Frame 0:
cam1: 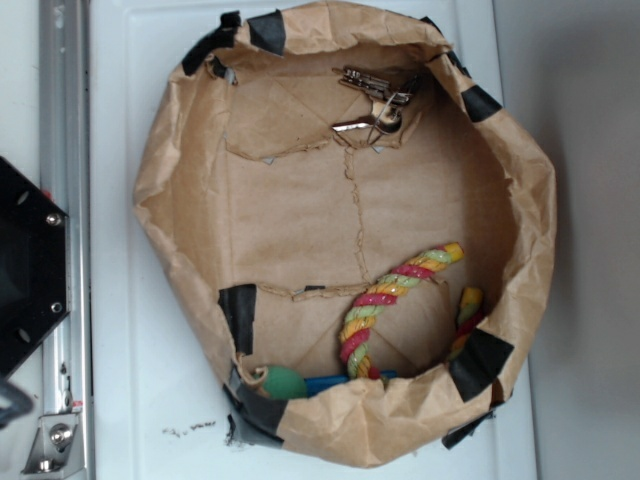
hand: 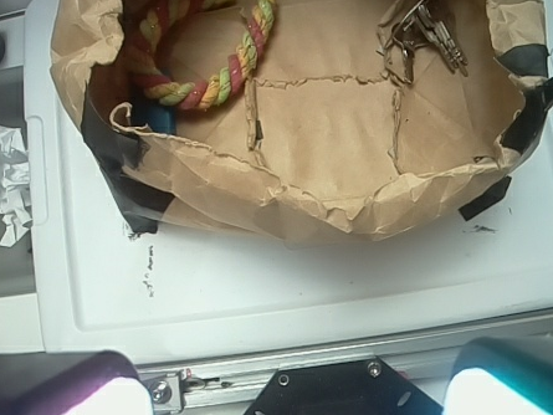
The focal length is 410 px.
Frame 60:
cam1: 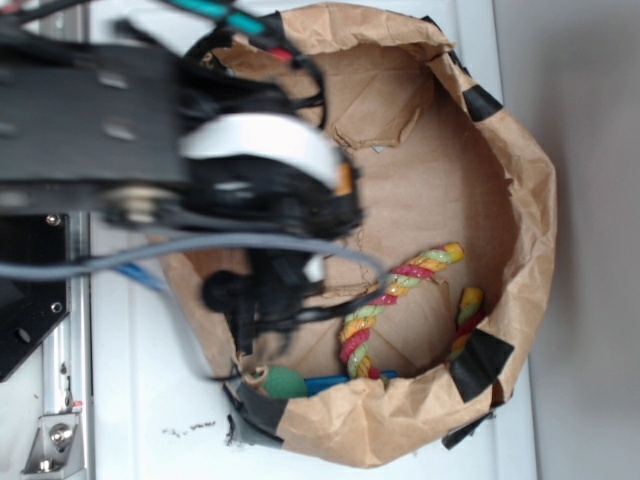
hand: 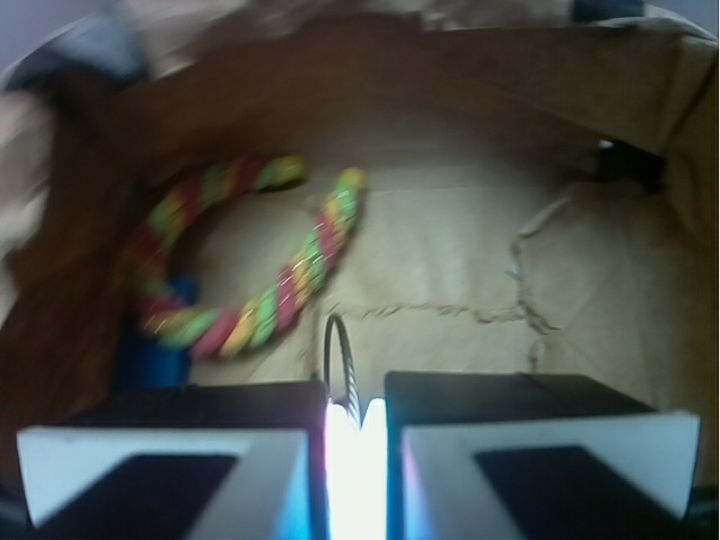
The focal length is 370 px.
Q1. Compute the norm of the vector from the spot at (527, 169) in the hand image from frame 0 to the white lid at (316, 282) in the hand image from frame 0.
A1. Roughly 0.171 m.

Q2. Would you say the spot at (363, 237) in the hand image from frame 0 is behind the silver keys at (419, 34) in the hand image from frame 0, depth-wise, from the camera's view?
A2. No.

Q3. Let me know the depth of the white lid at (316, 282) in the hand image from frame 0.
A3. Roughly 0.280 m.

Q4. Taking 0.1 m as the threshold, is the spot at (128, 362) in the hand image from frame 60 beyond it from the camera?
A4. Yes.

